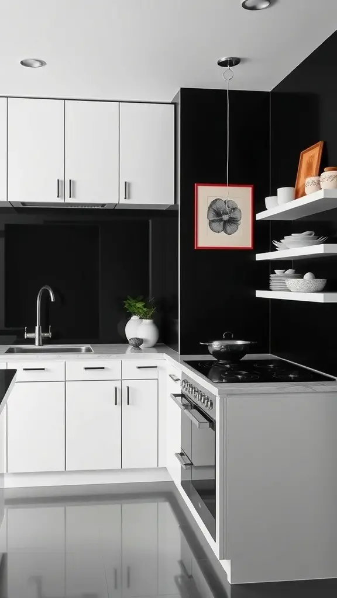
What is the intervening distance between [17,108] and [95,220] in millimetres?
985

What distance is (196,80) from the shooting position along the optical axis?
13.3 feet

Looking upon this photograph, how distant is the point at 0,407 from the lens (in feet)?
7.80

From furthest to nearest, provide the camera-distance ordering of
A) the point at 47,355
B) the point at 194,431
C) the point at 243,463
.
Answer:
the point at 47,355 > the point at 194,431 > the point at 243,463

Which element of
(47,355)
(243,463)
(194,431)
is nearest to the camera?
(243,463)

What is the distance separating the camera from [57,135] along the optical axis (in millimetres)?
4340

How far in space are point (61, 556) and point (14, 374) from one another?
3.06 ft

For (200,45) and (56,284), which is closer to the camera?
(200,45)

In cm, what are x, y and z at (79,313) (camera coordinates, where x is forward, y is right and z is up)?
(486, -68, -11)

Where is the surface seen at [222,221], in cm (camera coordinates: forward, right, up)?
(427, 36, 53)

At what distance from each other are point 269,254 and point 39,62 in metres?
1.74

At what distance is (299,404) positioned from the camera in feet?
9.50

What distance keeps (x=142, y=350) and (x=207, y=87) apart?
1.86 metres

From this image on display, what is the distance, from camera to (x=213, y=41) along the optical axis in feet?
11.0

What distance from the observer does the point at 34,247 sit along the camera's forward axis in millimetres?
4781

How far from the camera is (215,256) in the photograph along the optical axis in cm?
429

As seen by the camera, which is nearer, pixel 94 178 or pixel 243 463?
pixel 243 463

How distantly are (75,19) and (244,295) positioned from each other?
208 centimetres

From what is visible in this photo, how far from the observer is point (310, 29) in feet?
10.4

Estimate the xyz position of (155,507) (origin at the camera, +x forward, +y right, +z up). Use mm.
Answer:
(3824, -80, -1271)

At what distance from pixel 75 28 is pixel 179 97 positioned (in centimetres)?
118

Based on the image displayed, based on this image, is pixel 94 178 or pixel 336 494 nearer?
pixel 336 494

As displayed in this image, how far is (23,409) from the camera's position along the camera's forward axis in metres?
4.14
